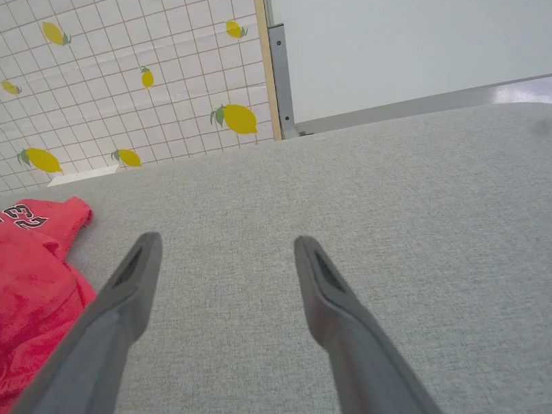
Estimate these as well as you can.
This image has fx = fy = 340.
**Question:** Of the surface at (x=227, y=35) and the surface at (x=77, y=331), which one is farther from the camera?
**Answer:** The surface at (x=227, y=35), I'd say.

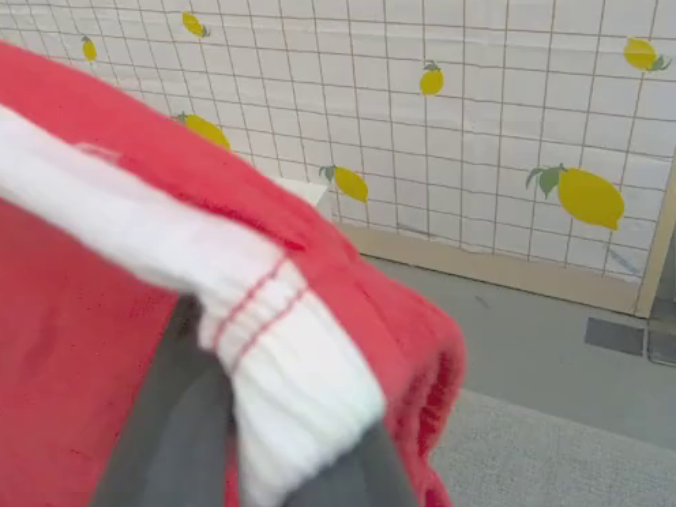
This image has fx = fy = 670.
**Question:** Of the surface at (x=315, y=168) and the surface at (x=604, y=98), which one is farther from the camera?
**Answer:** The surface at (x=315, y=168), I'd say.

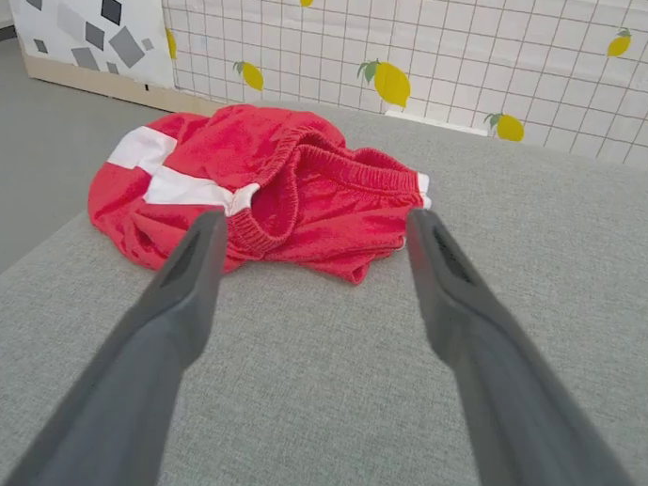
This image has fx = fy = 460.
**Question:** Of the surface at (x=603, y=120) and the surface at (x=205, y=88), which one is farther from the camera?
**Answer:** The surface at (x=205, y=88), I'd say.

